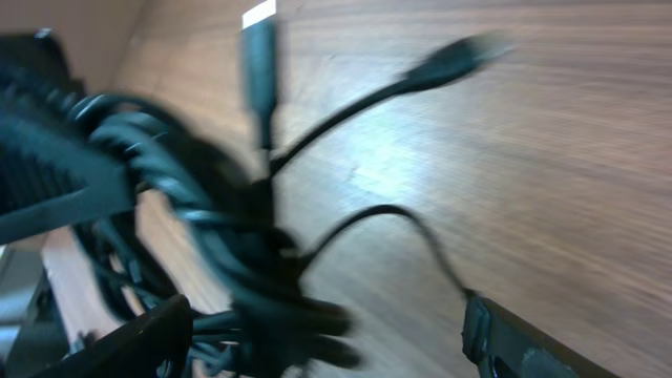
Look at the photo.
Query: What distance is the spot at pixel column 92, row 19 from the camera at?
A. 370 mm B. 683 mm C. 200 mm D. 1262 mm
Result: B.
Query: What's the straight distance from the spot at pixel column 92, row 19 over to the spot at pixel column 205, row 71?
A. 876 mm B. 409 mm
Result: B.
Query: Estimate depth: the spot at pixel column 618, row 84.
A. 182 mm B. 93 mm
Result: A.
Query: Camera-to-spot at pixel column 245, row 253 range?
A. 80 mm B. 134 mm
Result: A.
